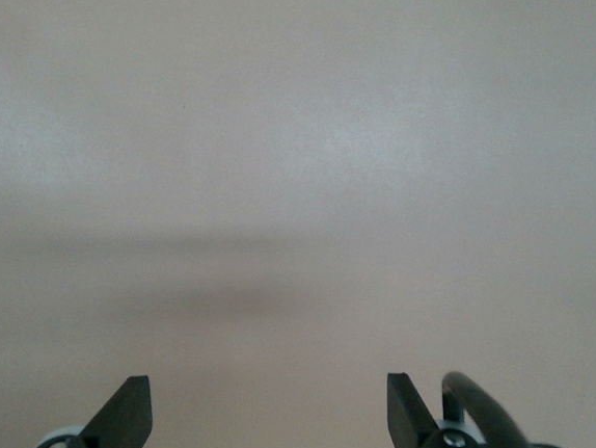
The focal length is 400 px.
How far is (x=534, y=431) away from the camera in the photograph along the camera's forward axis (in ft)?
2.06

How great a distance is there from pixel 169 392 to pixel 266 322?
0.629ft

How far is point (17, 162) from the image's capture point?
585 millimetres

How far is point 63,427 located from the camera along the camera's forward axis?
0.63 meters

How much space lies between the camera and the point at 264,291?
1.986ft

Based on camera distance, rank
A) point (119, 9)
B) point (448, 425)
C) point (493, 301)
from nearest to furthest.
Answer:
point (448, 425) < point (119, 9) < point (493, 301)

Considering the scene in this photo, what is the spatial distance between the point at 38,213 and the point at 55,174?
66 millimetres

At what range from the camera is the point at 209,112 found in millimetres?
576

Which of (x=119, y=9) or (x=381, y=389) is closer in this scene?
(x=119, y=9)

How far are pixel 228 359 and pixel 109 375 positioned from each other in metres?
0.19

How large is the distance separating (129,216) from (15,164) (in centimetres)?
18.3

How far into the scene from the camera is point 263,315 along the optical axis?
0.61 metres

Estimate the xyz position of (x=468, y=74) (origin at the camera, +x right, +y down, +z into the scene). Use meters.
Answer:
(0.240, -0.210, 0.567)

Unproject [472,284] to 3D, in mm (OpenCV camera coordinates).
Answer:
(263, 91, 603)

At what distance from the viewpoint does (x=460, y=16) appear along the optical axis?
21.98 inches

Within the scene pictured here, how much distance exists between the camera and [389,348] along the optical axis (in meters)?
0.61

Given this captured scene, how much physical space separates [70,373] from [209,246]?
0.30m

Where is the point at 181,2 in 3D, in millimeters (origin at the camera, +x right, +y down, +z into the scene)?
(-162, -307, 559)

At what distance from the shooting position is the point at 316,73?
1.867ft

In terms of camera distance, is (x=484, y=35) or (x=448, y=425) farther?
(x=484, y=35)

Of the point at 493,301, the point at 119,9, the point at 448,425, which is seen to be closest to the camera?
the point at 448,425

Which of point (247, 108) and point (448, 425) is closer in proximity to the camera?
point (448, 425)

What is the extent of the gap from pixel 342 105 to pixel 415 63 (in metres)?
0.12
